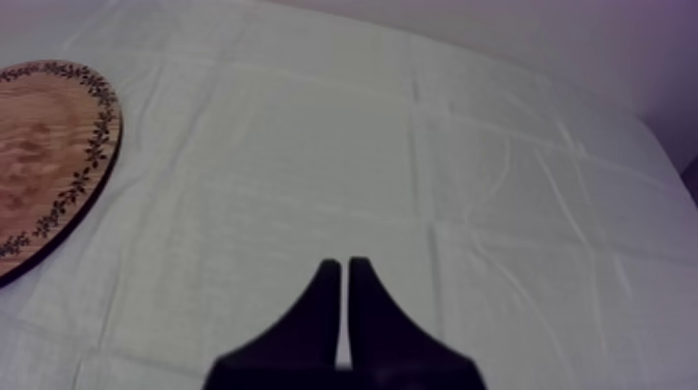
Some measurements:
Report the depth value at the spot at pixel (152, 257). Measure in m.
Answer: 0.270 m.
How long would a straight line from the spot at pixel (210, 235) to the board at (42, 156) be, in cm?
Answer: 20.2 cm.
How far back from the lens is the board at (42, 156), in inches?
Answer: 11.7 in.
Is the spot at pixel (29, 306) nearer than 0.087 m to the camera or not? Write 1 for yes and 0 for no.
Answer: 0
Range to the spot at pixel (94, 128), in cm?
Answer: 33.1 cm.
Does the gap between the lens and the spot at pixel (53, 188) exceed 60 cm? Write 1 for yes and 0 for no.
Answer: 0
